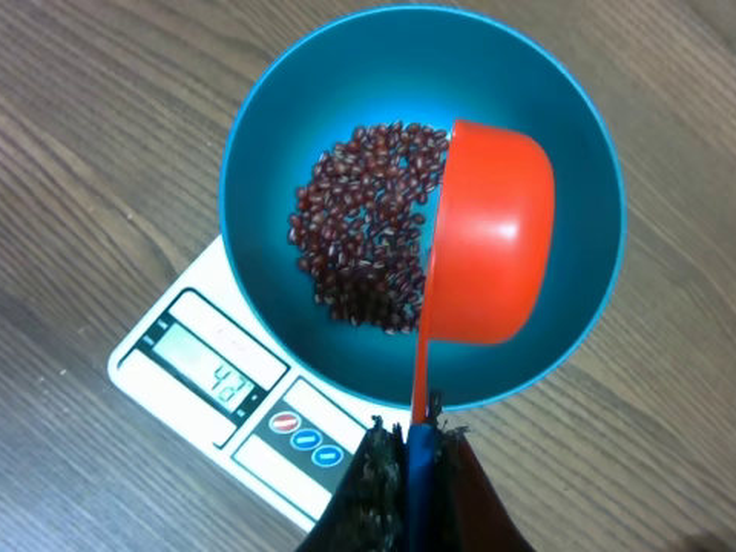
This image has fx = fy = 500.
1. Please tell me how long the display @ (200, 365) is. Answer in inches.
Roughly 2.0 inches.
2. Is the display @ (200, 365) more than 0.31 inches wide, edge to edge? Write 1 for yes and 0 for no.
1
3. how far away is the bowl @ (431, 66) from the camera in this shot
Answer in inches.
Roughly 9.3 inches.
